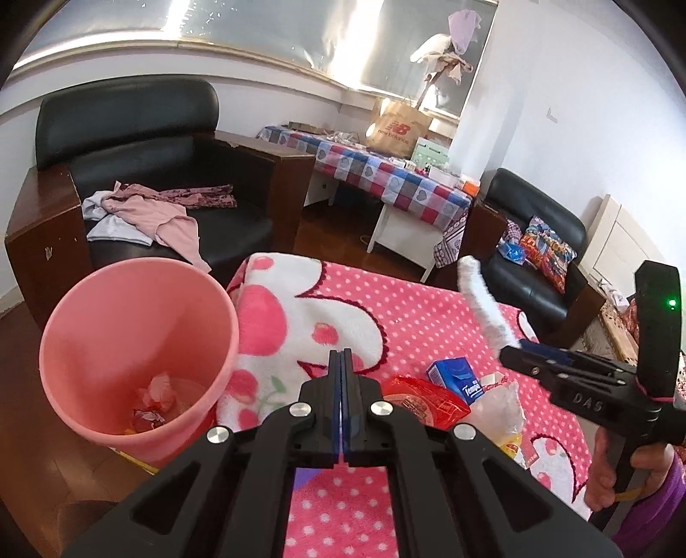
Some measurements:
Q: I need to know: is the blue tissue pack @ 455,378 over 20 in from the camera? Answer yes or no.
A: No.
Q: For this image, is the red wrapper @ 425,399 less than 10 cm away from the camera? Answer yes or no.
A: No.
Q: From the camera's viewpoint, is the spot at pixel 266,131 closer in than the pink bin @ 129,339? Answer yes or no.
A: No.
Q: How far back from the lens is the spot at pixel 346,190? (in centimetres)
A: About 192.1 cm.
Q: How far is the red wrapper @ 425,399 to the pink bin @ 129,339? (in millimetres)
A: About 383 mm.
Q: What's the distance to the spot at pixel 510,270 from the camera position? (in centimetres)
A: About 108.8 cm.
